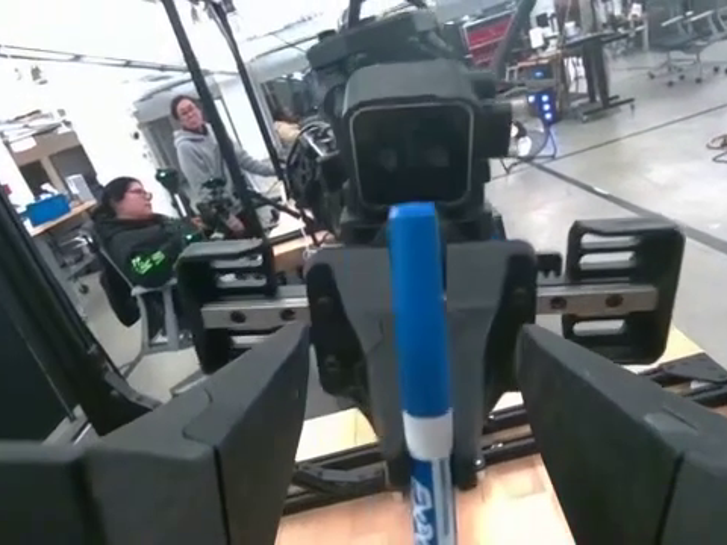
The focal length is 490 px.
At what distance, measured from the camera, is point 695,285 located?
2177mm

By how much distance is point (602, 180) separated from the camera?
3738 millimetres

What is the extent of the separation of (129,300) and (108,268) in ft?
0.494

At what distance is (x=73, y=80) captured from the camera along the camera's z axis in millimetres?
4189

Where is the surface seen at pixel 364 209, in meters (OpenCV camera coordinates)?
(0.000, -0.027, 0.213)

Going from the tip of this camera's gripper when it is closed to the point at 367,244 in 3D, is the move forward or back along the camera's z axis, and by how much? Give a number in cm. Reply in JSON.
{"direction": "forward", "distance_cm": 10.0}

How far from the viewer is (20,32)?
12.902 feet

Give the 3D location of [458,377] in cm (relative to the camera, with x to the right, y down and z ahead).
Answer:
(2.8, 3.1, 14.3)

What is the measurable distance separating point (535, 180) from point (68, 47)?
407.5 centimetres

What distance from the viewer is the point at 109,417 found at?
0.575 m

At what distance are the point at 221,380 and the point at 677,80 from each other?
6573 mm

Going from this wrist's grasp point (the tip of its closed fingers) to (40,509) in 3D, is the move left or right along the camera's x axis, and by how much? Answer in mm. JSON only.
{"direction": "left", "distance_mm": 34}

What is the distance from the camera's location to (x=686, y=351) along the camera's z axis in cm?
64.9

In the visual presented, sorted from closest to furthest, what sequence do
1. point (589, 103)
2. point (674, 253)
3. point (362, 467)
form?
1. point (674, 253)
2. point (362, 467)
3. point (589, 103)

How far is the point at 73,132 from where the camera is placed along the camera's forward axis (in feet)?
14.343

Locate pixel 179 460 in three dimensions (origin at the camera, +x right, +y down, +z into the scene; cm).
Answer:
(-1.9, 2.0, 5.2)

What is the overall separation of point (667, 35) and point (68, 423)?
20.572 feet

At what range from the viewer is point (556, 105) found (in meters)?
5.042

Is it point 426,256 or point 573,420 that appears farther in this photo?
point 426,256

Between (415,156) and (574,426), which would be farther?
(415,156)

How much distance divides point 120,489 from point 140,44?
196.85 inches

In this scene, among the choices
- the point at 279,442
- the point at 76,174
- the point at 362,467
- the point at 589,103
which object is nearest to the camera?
the point at 279,442

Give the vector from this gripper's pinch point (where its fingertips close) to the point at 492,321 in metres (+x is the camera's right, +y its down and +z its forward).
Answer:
(0.031, -0.002, 0.051)

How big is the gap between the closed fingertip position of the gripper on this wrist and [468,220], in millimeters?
114

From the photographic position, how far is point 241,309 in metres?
0.209

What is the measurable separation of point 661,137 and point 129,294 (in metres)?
4.407

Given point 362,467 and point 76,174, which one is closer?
point 362,467
